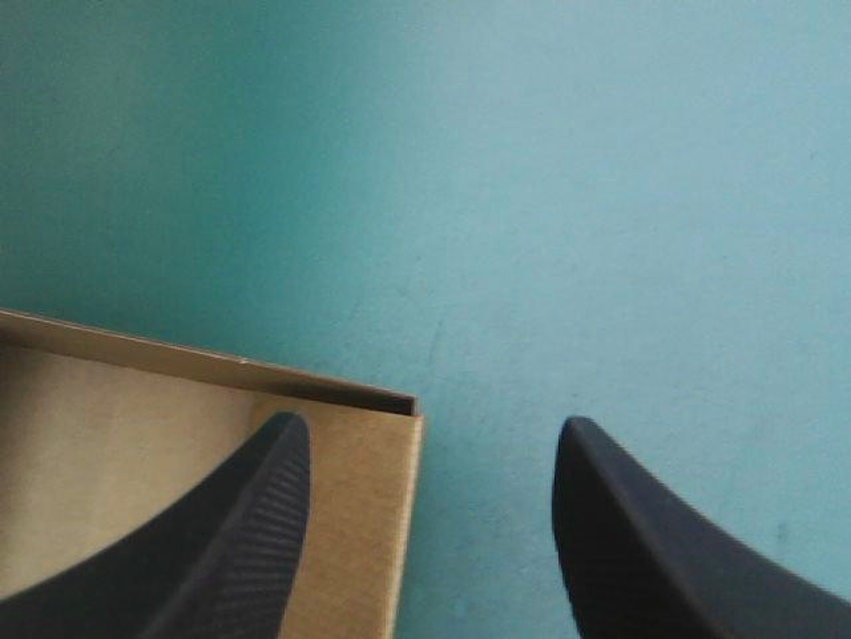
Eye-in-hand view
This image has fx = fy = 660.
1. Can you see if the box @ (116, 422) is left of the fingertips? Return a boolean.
true
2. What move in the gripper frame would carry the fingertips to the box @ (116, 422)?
15.8 cm left, 10.9 cm down, 18.6 cm forward
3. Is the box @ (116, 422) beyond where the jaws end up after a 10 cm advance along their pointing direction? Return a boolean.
true
